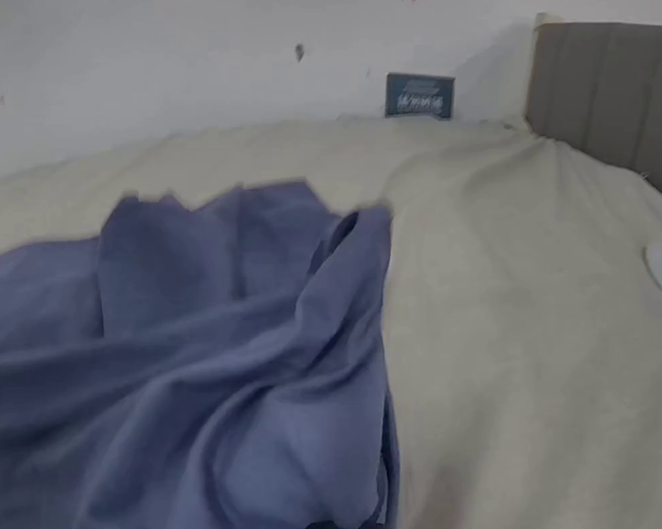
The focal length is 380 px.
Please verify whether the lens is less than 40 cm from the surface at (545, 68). No
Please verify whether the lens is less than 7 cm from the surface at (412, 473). No
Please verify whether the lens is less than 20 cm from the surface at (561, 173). No
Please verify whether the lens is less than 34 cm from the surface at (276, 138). No
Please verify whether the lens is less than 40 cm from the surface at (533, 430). Yes
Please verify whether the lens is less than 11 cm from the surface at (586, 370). No
